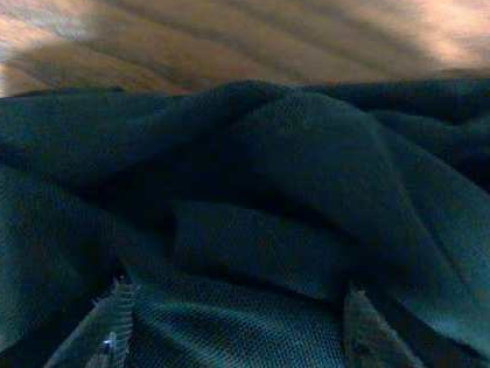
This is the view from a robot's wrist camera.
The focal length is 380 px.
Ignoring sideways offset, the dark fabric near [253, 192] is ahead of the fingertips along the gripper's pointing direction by 0.026 metres.
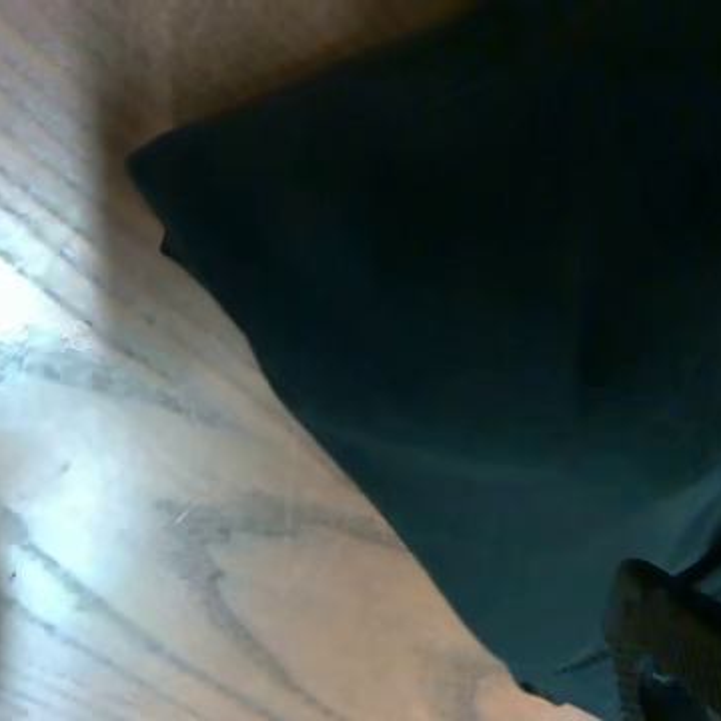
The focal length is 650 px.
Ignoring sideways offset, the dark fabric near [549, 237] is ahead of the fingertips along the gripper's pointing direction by 0.086 metres.
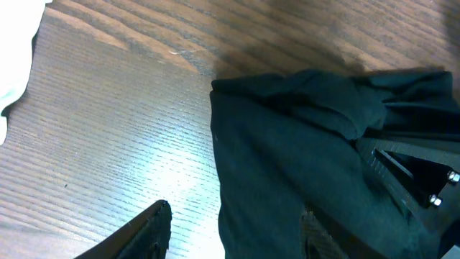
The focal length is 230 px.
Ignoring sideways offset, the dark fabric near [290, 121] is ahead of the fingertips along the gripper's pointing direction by 0.087 metres.
